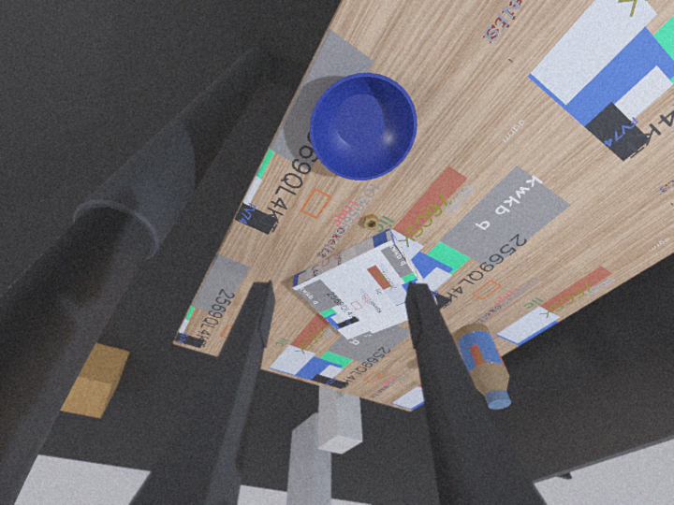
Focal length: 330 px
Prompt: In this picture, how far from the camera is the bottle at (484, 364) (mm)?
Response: 473

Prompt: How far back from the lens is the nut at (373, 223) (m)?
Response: 0.392

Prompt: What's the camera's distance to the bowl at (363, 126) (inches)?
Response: 12.5

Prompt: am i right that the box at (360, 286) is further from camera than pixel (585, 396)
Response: no

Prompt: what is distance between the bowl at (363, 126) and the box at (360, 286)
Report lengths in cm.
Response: 20.2

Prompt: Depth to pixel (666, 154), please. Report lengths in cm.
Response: 34.5

